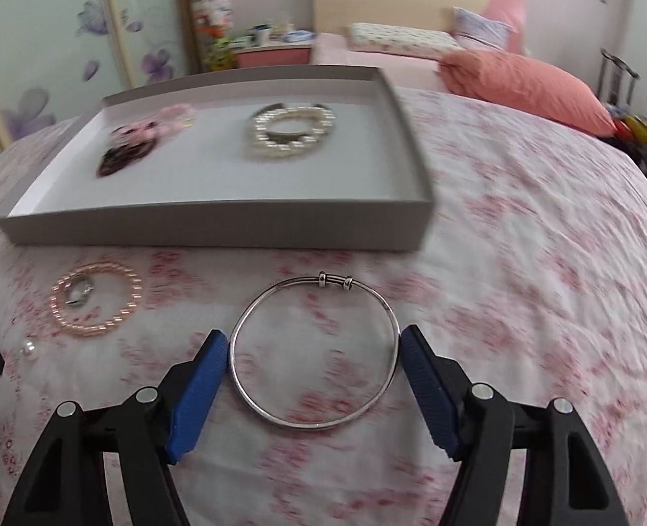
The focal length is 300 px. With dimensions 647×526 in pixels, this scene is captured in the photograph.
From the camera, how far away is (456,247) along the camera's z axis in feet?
0.501

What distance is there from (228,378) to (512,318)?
13.3 cm

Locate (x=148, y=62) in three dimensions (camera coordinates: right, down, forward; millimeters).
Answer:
(-952, -1094, 1175)

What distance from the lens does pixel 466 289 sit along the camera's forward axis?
0.137 meters

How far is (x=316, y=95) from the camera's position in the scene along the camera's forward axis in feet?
0.847

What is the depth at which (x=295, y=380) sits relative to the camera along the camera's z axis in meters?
0.112

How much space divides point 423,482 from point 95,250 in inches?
8.31

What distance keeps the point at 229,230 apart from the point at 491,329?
0.432 feet

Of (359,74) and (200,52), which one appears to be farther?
(200,52)

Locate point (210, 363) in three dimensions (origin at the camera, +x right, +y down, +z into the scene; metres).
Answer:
(-0.039, 0.035, 0.096)

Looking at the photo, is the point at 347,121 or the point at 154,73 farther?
the point at 154,73

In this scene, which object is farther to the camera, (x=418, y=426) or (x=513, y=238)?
(x=513, y=238)

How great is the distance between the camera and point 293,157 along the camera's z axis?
0.199 m

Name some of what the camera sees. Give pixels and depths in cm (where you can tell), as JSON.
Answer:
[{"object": "silver bangle", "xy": [315, 422]}, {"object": "pink pearl bracelet", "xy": [95, 327]}, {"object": "white pearl bracelet", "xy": [291, 131]}, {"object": "pearl ring", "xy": [29, 349]}, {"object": "grey tray", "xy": [217, 226], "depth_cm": 13.5}]

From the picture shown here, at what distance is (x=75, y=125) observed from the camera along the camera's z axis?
217mm

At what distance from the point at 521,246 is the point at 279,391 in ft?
0.508

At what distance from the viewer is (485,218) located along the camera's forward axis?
0.547 feet

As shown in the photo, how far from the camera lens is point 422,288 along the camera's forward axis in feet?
0.451
